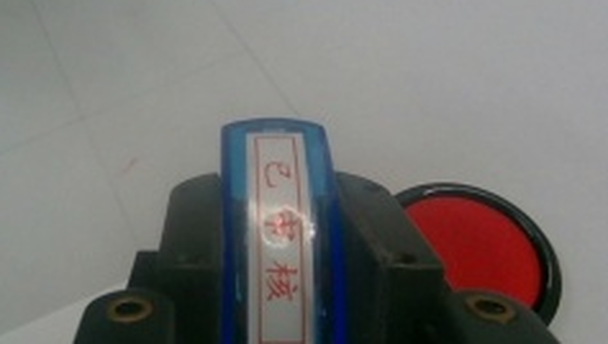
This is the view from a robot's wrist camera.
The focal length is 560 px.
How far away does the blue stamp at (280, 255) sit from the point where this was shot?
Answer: It's roughly 3.5 in from the lens.
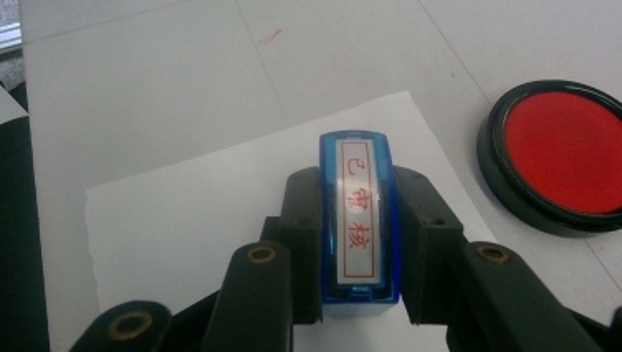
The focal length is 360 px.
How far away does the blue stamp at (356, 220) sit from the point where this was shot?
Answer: It's roughly 3.5 in from the lens.
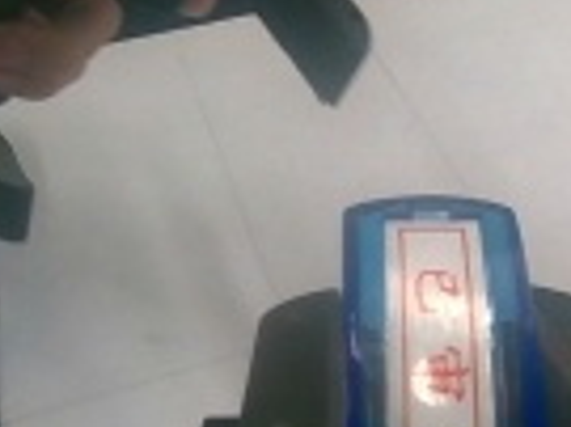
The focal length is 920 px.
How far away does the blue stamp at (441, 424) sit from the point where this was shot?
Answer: It's roughly 3.4 in from the lens.
